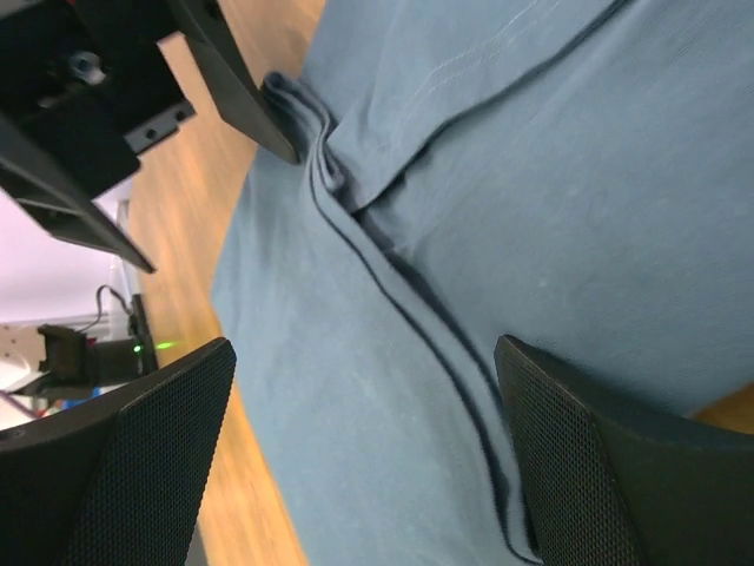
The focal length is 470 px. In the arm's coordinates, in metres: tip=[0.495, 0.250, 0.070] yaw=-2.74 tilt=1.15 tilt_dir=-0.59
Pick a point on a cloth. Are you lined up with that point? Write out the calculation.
Cloth: at (527, 170)
Spot straight below the gripper: (437, 337)
Gap right in the picture ~ 0.038 m
Gap up in the picture ~ 0.054 m
Picture right, in the arm's axes = (cos(yaw), sin(yaw)) = (cos(-2.74), sin(-2.74)) = (-0.920, -0.391)
Picture up, in the arm's axes = (-sin(yaw), cos(yaw)) = (0.391, -0.920)
Move = gap right * picture right + gap up * picture up = 0.038 * (-0.920, -0.391) + 0.054 * (0.391, -0.920) = (-0.014, -0.065) m
New position = tip + move = (0.495, 0.250) + (-0.014, -0.065) = (0.481, 0.185) m
Distance to move = sqrt((-0.014)**2 + (-0.065)**2) = 0.066 m
Lined up (within 0.02 m)? 0.066 >= 0.02, so no
